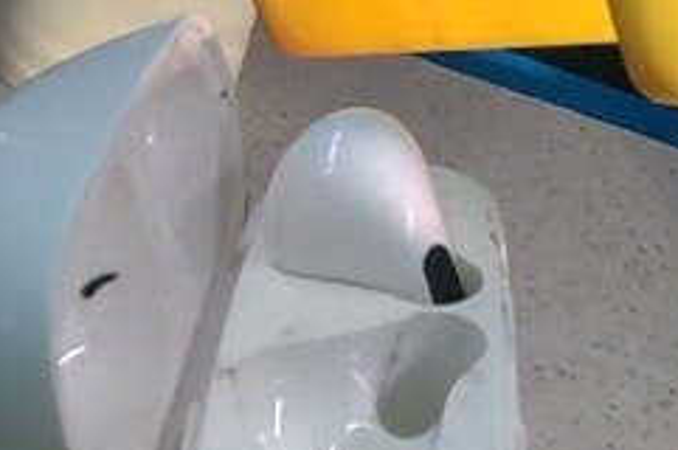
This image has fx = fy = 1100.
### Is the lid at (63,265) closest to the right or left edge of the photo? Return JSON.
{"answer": "left"}

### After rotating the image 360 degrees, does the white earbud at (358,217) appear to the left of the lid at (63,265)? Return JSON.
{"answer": "no"}

